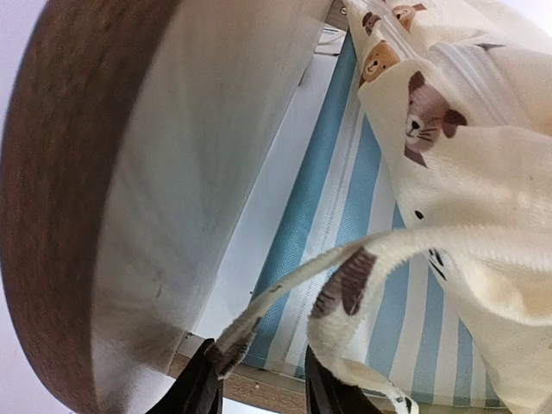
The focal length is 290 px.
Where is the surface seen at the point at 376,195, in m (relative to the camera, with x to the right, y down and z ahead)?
(0.084, -0.005, 0.217)

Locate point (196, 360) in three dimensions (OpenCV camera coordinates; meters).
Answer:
(-0.021, 0.046, 0.076)

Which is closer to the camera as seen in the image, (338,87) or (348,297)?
(348,297)

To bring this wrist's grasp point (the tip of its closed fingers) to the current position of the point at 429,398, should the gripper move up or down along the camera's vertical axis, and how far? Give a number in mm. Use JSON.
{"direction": "down", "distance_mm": 74}

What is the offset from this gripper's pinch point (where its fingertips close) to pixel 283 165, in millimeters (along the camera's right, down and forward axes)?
(16, -89, 195)

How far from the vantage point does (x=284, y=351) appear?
0.457 ft

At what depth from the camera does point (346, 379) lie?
2.61 inches

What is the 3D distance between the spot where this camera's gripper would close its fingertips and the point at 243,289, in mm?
149

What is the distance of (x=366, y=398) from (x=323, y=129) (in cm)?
20.2

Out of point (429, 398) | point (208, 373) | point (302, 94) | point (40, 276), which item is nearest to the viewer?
point (40, 276)

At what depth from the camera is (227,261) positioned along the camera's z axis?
24.6cm

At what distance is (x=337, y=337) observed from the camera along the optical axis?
0.07 metres

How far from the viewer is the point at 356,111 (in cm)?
23.4

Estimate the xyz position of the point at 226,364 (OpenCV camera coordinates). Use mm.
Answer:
(-13, 50, 81)

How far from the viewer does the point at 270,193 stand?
274 mm

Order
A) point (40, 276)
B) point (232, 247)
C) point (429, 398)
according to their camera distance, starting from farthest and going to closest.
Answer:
point (232, 247)
point (429, 398)
point (40, 276)

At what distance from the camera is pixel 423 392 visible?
0.14m

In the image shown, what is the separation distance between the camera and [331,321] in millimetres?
76

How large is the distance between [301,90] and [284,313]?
0.27 meters

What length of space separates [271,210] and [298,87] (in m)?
0.16

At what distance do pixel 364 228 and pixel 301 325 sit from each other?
3.61 inches

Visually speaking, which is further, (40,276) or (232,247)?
(232,247)

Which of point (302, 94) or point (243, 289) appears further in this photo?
point (302, 94)

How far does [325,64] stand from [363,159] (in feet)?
0.67

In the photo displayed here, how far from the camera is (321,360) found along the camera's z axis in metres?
0.07

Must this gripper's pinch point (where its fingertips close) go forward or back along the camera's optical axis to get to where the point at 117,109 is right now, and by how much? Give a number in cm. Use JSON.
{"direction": "back", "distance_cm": 4.9}

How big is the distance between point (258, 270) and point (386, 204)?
0.391 ft
